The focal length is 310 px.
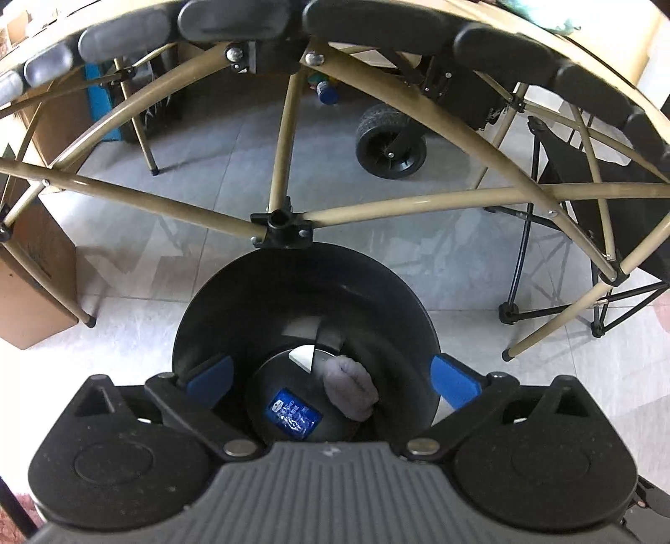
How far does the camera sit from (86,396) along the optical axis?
67 mm

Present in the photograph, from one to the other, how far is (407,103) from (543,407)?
0.462ft

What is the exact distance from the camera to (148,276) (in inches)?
21.57

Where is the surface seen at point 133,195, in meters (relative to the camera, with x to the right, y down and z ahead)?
(-0.153, -0.064, 0.196)

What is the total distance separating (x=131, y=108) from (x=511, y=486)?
0.781 feet

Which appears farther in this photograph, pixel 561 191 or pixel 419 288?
pixel 419 288

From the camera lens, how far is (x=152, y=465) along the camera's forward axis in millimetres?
47

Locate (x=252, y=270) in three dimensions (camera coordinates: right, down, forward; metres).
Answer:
(-0.076, -0.009, 0.284)

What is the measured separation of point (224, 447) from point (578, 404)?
0.329 feet

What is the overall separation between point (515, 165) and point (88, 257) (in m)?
0.778

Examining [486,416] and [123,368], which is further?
[123,368]

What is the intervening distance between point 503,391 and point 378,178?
71.5 centimetres

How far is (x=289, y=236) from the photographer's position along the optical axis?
242mm

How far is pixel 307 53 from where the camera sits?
0.369ft

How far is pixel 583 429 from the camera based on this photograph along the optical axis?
5.3 cm

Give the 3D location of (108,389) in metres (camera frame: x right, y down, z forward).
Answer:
(-0.068, 0.033, 0.072)

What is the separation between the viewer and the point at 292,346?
19.43 inches

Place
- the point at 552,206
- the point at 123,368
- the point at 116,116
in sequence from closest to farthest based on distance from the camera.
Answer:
the point at 116,116 < the point at 552,206 < the point at 123,368

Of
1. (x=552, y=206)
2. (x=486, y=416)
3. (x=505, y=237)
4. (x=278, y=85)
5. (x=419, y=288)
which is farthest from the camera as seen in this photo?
(x=278, y=85)

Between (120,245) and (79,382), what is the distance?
0.312 m

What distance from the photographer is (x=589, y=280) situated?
0.664 metres

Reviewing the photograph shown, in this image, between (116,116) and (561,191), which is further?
(561,191)

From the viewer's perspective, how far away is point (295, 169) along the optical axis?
72.3 centimetres
